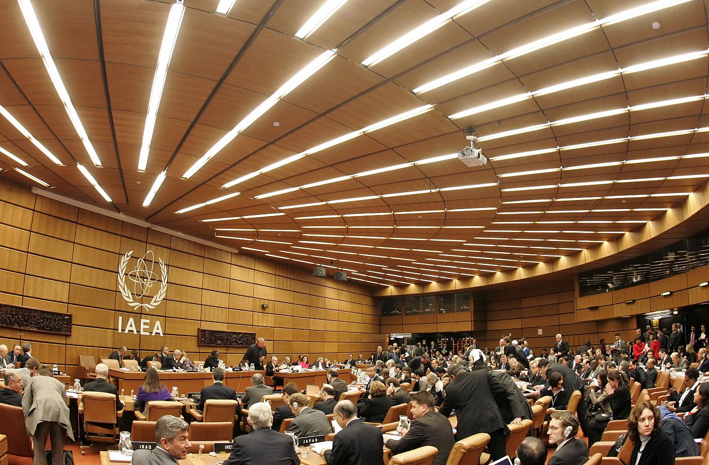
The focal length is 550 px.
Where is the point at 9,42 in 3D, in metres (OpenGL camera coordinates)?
(-4.18, 2.31, -6.45)

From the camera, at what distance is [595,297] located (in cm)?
2245

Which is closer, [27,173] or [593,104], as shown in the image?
[593,104]

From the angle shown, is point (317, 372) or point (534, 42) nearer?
point (534, 42)

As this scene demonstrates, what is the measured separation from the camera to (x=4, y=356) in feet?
36.7

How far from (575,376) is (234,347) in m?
13.7

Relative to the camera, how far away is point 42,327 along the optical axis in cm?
1317

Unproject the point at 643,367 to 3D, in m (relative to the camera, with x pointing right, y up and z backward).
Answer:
(6.11, -2.86, -11.81)

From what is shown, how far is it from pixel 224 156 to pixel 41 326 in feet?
23.0

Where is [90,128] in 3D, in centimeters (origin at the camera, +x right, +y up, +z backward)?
(-452, 178, -914)

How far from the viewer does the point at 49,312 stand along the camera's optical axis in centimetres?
1344

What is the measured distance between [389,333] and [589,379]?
19778mm

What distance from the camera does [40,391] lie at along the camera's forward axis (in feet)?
20.1

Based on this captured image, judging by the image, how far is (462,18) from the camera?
19.5ft

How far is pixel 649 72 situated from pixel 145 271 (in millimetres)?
14357

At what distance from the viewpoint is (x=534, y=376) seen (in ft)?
38.2

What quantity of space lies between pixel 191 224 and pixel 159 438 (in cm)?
1357

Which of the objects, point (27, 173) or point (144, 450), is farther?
point (27, 173)

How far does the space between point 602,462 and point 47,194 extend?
1363 cm

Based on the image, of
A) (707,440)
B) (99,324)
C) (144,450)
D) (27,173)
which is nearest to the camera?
(144,450)

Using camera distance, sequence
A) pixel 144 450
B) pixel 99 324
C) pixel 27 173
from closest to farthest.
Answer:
pixel 144 450 → pixel 27 173 → pixel 99 324

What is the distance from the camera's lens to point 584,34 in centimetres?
628

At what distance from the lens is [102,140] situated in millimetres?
9692
